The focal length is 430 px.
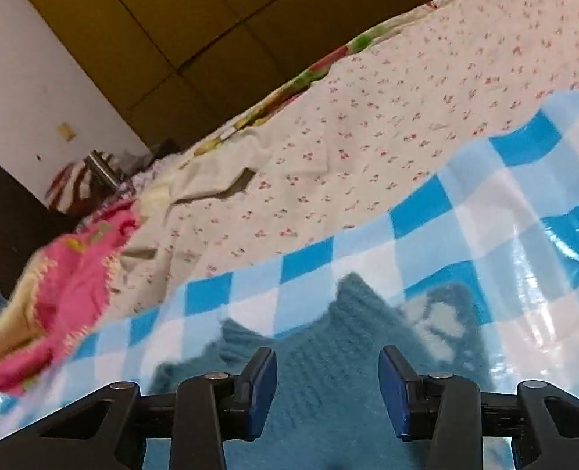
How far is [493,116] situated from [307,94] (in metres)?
0.513

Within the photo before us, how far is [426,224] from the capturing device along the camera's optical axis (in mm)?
328

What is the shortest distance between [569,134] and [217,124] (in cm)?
206.0

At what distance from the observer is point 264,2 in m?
1.788

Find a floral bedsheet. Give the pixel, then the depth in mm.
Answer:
(414, 83), 583 mm

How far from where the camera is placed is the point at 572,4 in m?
0.452

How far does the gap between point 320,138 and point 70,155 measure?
1.603m

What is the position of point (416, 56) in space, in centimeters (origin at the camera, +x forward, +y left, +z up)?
(65.8, -20.6, 30.0)

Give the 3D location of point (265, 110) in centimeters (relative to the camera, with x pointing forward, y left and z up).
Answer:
(96.2, 5.6, 28.3)

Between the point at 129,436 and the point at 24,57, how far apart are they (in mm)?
2229

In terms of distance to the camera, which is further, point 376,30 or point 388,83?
point 376,30

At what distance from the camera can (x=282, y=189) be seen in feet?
1.654

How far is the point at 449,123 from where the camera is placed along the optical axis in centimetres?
44.3

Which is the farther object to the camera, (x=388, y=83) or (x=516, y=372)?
(x=388, y=83)

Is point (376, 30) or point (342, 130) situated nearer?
point (342, 130)

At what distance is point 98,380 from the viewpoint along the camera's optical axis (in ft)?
1.513

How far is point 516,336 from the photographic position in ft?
0.717

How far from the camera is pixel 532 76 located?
0.390 metres
